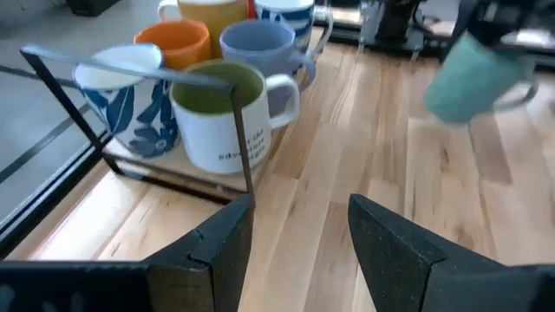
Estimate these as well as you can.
Where is the blue-patterned white mug at (130, 95) vertically relative to where my hand is pointing, in the wrist camera image in centimeters? 2.2cm up
how far sideways is the blue-patterned white mug at (130, 95) from the tool tip
Use centimeters. 14.7cm to the left
what's the forward distance to the blue-patterned white mug at (130, 95) from the fingertips along the tool axis
Use centimeters. approx. 16.4cm
